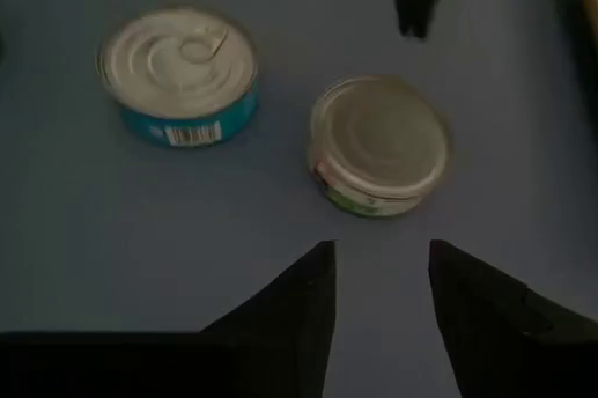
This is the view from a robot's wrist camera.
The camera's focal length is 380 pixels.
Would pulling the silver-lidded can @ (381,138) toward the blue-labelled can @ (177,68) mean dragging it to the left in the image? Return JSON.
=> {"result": "yes"}
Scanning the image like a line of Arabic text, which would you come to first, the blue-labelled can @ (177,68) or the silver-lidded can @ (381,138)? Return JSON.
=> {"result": "the silver-lidded can"}
